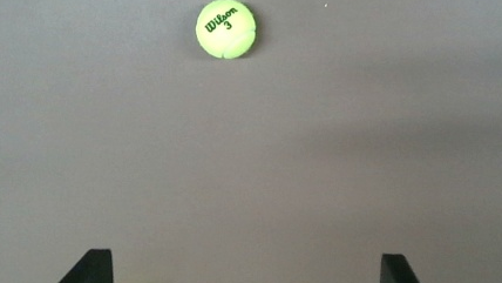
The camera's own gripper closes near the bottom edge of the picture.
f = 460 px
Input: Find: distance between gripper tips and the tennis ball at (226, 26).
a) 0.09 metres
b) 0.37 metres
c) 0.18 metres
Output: b) 0.37 metres
